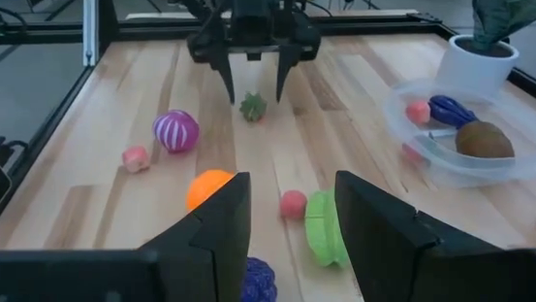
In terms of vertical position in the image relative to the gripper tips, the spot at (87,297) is further down.
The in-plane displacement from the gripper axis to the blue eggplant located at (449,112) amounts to 9.2 in to the right and 2.7 in down.
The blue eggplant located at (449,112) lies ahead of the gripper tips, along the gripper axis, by 11.8 in.
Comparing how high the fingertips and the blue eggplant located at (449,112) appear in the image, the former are lower.
